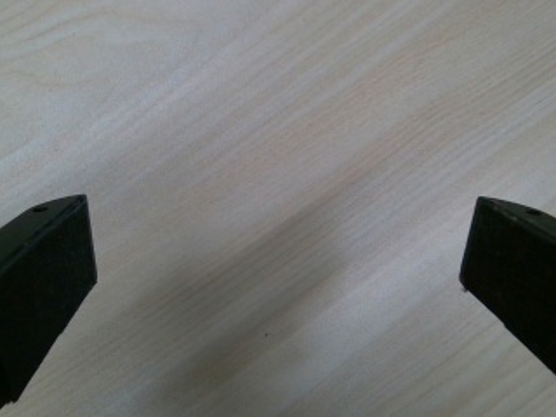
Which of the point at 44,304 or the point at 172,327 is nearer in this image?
the point at 44,304

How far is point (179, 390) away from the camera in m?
0.121

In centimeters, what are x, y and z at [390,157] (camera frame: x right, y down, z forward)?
(4.2, -1.9, 14.4)

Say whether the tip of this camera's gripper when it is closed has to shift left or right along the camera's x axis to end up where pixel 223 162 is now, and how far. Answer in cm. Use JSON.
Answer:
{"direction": "left", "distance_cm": 2.2}

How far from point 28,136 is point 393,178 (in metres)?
0.130

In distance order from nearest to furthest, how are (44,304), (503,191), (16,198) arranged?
(44,304)
(16,198)
(503,191)

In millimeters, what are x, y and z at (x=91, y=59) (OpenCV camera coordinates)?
(-66, -52, 127)

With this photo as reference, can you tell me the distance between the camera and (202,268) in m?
0.127

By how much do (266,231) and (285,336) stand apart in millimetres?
36

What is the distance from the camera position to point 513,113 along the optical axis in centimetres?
15.5

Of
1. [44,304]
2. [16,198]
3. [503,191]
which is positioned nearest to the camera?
[44,304]

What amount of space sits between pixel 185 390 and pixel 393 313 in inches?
3.01

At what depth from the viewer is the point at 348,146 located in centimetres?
14.1

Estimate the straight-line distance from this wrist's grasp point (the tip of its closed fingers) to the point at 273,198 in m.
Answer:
0.023

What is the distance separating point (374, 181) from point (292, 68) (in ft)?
0.170

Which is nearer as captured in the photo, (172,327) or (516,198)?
(172,327)

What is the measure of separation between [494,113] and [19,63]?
0.177m

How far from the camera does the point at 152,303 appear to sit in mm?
122

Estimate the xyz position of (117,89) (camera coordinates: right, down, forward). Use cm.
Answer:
(-5.6, -4.2, 12.8)

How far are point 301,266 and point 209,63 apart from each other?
0.080 metres

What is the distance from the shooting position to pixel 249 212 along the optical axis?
13.2cm

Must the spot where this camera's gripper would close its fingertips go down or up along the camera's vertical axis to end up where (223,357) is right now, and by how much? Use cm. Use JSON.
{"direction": "down", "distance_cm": 4.3}

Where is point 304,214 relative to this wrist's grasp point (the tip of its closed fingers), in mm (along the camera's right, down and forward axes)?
(7, -4, 22)

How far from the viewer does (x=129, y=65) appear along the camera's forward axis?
0.425 ft

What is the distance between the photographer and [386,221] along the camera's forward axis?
140 mm

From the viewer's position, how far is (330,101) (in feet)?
0.465
